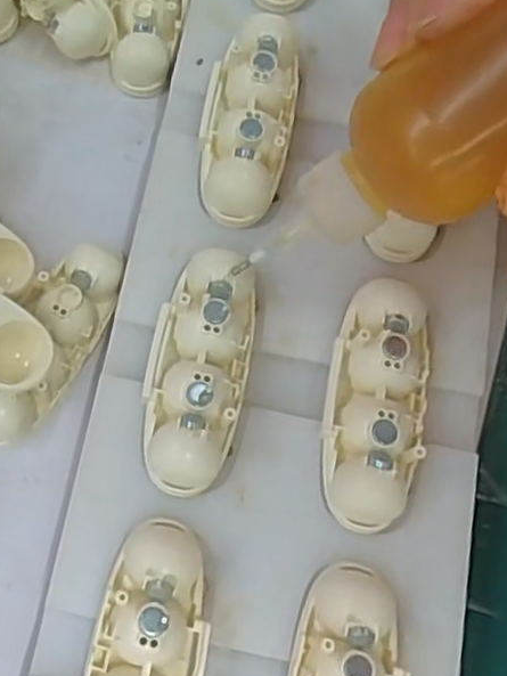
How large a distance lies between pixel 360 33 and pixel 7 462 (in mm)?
165

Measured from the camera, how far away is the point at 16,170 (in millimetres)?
238

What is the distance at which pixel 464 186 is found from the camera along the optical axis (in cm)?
17.0

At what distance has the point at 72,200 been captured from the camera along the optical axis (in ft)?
0.788

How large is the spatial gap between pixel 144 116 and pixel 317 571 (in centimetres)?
14.4

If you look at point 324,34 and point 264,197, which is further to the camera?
point 324,34

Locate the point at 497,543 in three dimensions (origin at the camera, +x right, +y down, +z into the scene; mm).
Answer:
(65, 55, 229)

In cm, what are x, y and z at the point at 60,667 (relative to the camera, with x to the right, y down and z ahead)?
(-4.5, 7.7, 18.8)

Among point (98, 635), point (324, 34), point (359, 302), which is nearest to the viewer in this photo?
point (98, 635)

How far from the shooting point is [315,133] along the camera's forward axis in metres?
0.237

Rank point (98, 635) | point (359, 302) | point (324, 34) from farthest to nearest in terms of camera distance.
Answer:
1. point (324, 34)
2. point (359, 302)
3. point (98, 635)

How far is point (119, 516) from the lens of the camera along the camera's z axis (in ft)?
0.642

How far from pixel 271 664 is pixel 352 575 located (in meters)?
0.028

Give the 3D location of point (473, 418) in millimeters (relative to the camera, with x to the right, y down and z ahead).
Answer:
(57, 21, 218)

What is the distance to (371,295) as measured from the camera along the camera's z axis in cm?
21.0

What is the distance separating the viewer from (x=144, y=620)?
0.177 metres

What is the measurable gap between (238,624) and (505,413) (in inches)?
3.94

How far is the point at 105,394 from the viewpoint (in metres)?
0.203

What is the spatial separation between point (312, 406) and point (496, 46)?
0.099 meters

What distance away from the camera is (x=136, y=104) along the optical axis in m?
0.249

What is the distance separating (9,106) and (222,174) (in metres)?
0.080

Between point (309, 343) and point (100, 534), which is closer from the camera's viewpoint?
point (100, 534)

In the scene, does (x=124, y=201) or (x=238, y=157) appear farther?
(x=124, y=201)
